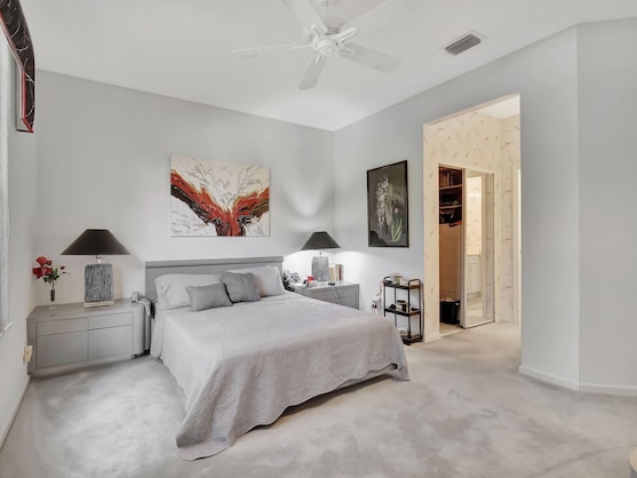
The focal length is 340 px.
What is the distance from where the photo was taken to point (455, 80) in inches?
145

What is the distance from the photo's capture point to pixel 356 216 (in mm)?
4994

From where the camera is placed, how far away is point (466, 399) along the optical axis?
8.70ft

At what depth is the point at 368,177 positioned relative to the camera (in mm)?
4749

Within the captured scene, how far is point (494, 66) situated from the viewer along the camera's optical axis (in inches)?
132

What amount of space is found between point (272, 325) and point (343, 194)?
9.71ft

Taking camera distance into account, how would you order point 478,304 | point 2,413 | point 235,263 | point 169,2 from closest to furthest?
point 2,413 → point 169,2 → point 235,263 → point 478,304

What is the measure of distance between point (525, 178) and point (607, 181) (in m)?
0.57

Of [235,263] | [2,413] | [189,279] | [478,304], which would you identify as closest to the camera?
[2,413]

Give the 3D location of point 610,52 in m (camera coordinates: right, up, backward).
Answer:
(2.30, 1.48, -2.79)

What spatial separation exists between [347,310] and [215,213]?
212 centimetres

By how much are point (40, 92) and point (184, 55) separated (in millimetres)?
1558

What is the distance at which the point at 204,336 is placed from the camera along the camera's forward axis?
2498mm

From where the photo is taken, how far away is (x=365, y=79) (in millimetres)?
3632

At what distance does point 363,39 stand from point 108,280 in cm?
328

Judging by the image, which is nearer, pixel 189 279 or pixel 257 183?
pixel 189 279

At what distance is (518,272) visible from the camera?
498cm

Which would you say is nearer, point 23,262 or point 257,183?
point 23,262

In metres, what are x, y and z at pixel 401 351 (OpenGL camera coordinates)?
(0.71, -0.96, -2.95)

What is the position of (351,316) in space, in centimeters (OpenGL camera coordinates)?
(29, -67, -301)

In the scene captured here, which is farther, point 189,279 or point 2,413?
point 189,279

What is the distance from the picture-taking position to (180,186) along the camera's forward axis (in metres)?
4.01

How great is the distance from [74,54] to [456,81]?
372 centimetres
